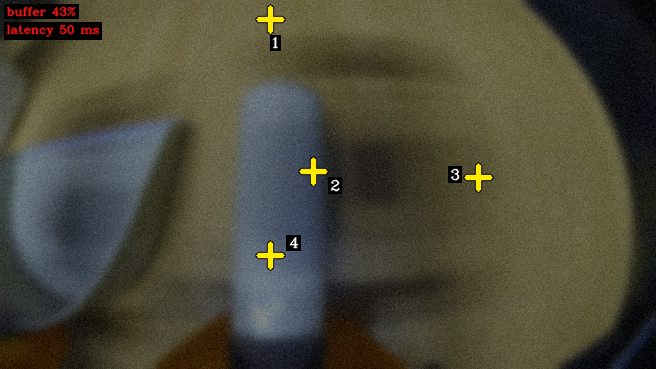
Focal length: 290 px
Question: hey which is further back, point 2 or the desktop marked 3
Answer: The desktop marked 3

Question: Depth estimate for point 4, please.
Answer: 10.0 cm

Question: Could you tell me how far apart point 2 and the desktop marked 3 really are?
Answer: 11.4 cm

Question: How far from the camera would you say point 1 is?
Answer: 19.9 cm

